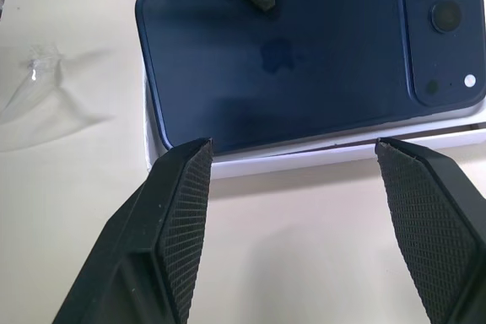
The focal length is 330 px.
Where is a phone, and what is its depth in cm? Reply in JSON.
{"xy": [369, 41], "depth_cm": 14.2}
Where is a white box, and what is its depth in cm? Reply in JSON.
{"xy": [471, 126], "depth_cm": 17.0}
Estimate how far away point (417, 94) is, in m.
0.148
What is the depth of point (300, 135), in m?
0.143
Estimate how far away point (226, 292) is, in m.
0.133
